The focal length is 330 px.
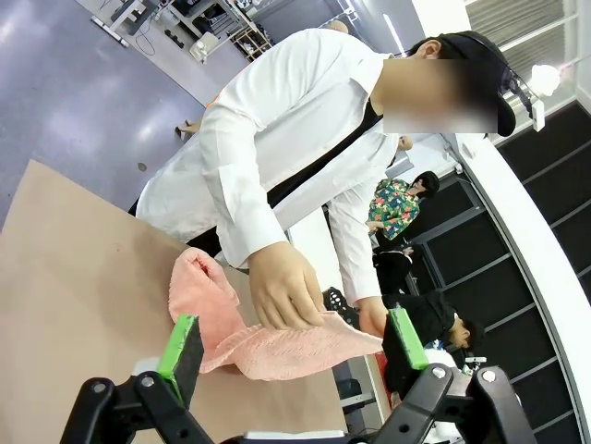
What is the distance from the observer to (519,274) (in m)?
3.730

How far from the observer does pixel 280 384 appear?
90.7cm

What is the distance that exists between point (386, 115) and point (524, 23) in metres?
4.335

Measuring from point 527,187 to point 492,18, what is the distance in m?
2.353

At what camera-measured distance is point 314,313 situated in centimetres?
51.0

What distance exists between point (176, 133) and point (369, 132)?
241.7cm

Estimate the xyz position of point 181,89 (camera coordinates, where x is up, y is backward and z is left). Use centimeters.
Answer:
(145.1, -318.7, 118.4)

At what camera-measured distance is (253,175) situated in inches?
23.68

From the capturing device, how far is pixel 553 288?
327.0 centimetres

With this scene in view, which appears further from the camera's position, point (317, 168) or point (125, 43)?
point (125, 43)

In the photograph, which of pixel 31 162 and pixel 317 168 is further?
pixel 317 168

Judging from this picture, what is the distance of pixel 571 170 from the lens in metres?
3.527

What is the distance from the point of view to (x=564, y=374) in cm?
280.4

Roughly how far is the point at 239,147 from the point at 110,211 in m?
0.328

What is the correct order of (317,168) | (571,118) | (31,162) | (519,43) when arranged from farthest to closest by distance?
(571,118), (519,43), (317,168), (31,162)

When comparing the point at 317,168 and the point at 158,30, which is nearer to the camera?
the point at 317,168

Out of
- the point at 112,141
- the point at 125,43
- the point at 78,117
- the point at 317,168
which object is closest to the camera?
the point at 317,168

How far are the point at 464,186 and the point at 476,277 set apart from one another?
1.453 meters

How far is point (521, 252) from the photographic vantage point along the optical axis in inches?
145.49

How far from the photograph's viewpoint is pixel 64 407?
0.376 meters

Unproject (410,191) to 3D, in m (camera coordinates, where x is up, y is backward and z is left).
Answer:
(0.353, -3.199, -1.164)

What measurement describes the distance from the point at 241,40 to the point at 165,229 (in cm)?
644.7

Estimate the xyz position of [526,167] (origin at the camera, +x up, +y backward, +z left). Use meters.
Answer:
(0.860, -3.977, -3.377)
